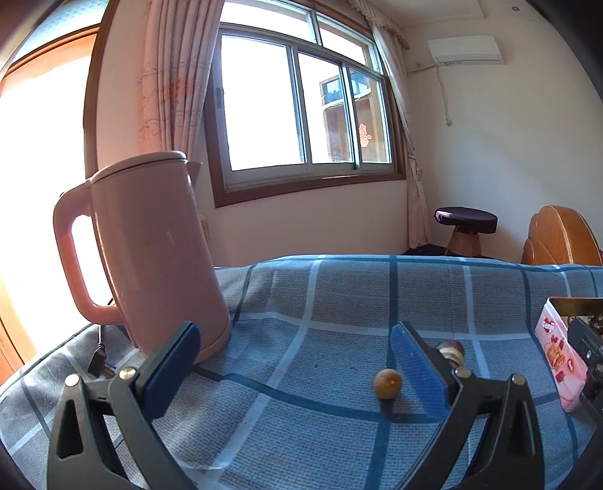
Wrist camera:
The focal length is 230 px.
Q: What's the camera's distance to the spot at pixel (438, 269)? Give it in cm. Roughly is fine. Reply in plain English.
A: Estimated at 26 cm.
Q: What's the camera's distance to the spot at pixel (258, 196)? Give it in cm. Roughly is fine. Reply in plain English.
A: Estimated at 109 cm.
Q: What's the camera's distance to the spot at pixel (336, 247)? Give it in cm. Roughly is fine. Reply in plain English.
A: Estimated at 153 cm.
